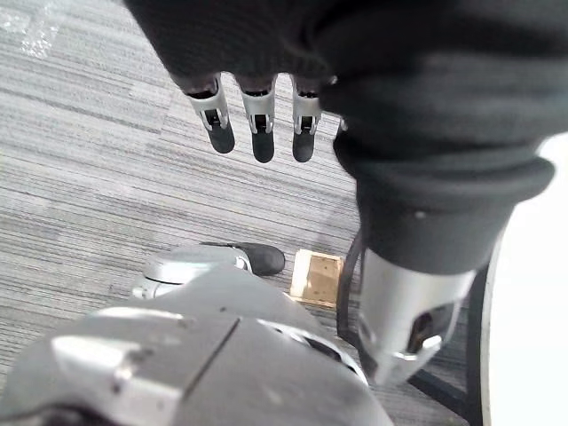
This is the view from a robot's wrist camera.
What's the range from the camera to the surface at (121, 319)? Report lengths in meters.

~0.096 m.

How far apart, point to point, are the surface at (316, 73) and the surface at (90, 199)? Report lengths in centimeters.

~60.8 cm.

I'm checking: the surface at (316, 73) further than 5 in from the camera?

Nope.

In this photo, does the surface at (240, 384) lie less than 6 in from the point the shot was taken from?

Yep.

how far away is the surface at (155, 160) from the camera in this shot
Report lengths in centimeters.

~56.0 cm.

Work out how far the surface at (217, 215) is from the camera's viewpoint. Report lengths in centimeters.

~55.9 cm.

